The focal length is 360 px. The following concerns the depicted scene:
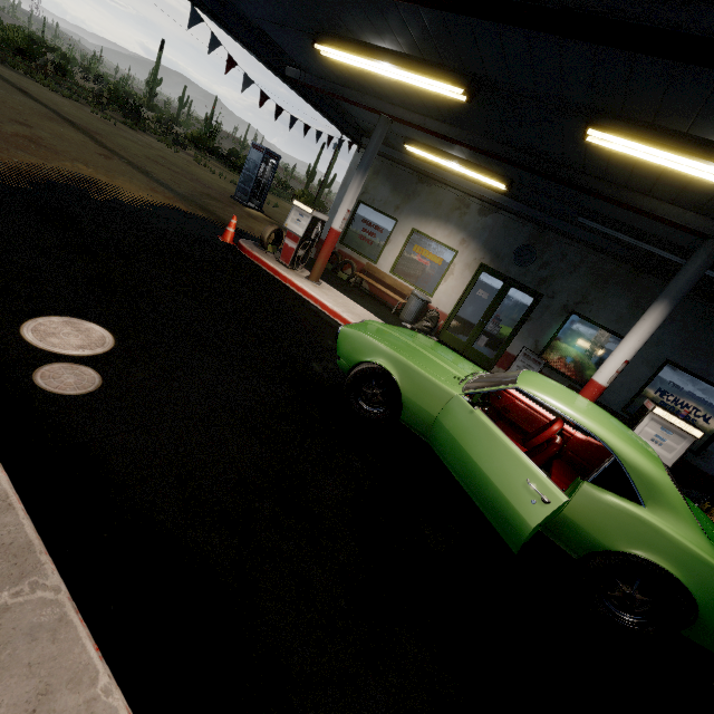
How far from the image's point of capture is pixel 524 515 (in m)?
2.92

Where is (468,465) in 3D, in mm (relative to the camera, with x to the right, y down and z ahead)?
(1082, 1060, 3480)

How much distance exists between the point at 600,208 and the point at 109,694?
894cm

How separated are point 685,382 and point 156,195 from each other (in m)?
14.3

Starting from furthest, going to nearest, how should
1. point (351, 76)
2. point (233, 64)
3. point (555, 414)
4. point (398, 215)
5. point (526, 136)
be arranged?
point (398, 215)
point (233, 64)
point (351, 76)
point (526, 136)
point (555, 414)

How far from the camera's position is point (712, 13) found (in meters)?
2.33

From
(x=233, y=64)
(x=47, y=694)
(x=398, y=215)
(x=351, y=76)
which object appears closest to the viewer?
(x=47, y=694)

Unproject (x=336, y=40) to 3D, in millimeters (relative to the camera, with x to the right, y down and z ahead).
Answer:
(-328, -5032, 5680)

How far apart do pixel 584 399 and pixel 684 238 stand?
4.47 meters

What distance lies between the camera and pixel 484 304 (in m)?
10.5

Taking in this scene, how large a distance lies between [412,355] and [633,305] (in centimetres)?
754

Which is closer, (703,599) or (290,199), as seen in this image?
(703,599)

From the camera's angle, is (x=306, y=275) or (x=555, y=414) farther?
(x=306, y=275)

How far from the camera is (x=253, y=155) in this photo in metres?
16.2

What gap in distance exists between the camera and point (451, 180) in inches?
411

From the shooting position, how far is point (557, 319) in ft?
31.2

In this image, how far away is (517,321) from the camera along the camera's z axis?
33.1ft

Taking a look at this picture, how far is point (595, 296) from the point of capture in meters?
9.04

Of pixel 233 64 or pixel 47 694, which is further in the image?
pixel 233 64

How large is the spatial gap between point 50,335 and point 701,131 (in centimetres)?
645

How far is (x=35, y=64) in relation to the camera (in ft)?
67.6

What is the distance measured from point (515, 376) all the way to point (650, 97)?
9.77 feet

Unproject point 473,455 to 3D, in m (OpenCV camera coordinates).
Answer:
(1.12, 0.95, 3.44)
